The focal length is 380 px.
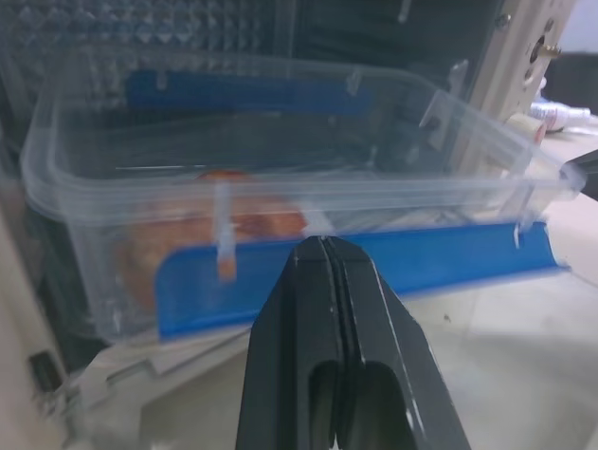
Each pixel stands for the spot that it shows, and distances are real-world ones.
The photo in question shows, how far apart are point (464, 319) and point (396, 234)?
0.14 m

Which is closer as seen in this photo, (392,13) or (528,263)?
(528,263)

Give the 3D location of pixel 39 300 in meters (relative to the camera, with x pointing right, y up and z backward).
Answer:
(-0.079, -0.023, -0.112)

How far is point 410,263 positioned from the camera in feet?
0.43

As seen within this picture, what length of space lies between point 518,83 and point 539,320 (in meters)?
0.15

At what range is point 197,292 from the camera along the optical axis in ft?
0.32

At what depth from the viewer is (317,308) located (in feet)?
0.22

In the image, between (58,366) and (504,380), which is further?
(504,380)

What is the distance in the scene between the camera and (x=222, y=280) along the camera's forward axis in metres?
0.10

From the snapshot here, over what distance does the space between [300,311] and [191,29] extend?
12.36 inches

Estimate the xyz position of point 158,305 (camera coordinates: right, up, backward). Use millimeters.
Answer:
(-37, -21, -97)

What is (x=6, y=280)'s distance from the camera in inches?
3.98

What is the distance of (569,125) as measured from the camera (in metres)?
0.56

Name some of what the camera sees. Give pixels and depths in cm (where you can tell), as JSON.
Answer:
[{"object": "blue clip", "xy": [411, 262], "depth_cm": 13.3}, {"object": "food container", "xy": [278, 186]}]

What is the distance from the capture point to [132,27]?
10.92 inches

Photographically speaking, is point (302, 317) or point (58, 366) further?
point (58, 366)

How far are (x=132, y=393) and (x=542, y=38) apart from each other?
0.934ft

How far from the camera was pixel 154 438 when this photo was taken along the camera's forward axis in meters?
0.15
